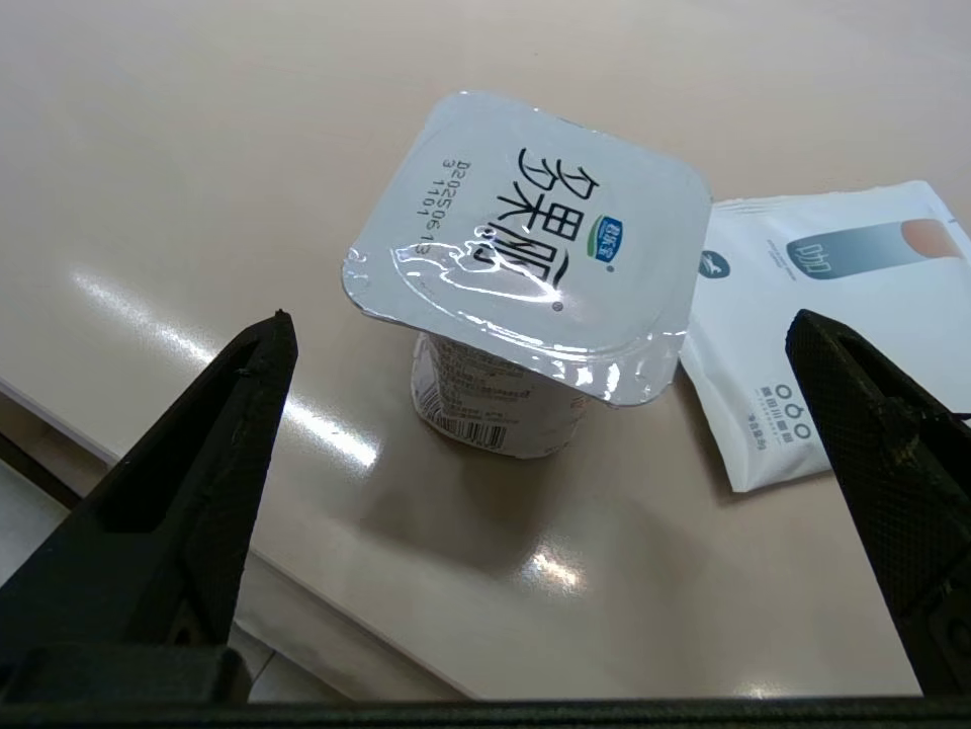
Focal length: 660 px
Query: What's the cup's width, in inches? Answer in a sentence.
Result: The span of the cup from edge to edge is 2.4 inches.
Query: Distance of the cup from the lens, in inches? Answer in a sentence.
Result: From the look of it, the cup is 4.7 inches from the camera.
